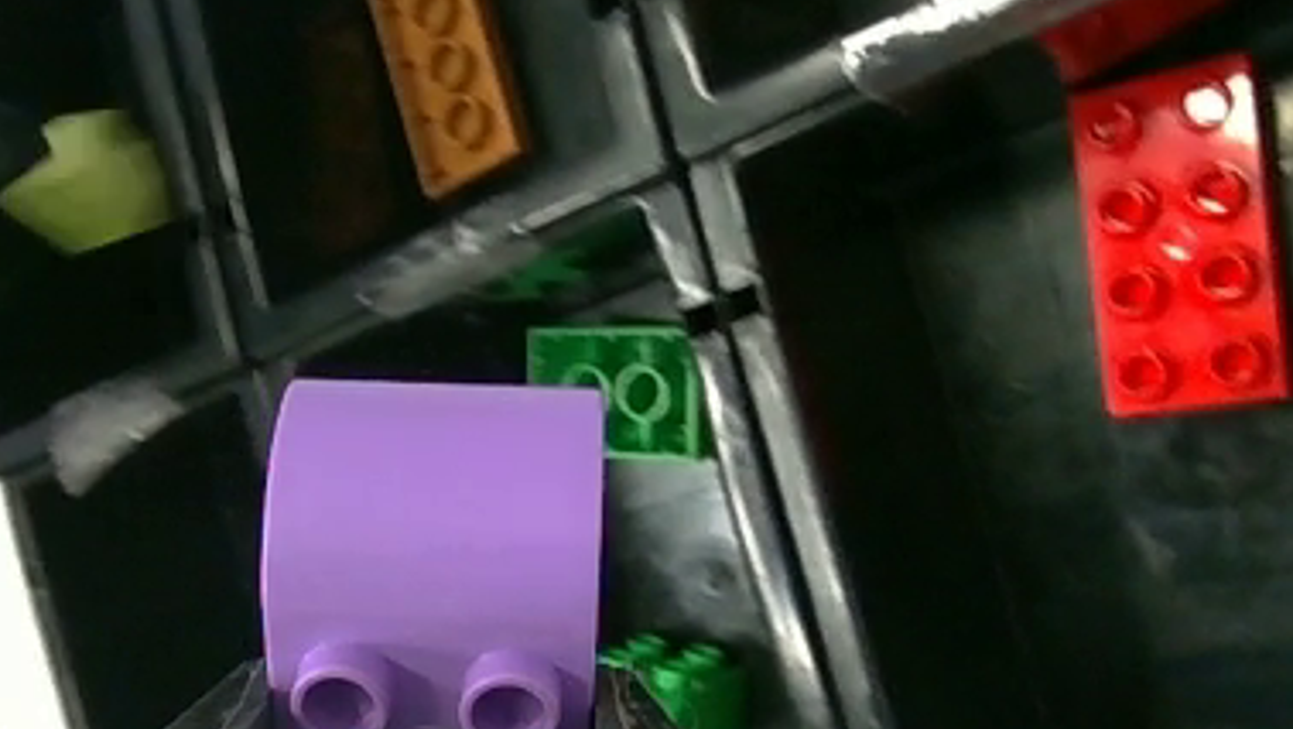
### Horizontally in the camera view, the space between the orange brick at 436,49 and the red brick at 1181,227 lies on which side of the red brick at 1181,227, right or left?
left

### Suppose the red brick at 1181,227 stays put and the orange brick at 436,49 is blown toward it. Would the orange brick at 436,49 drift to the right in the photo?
yes

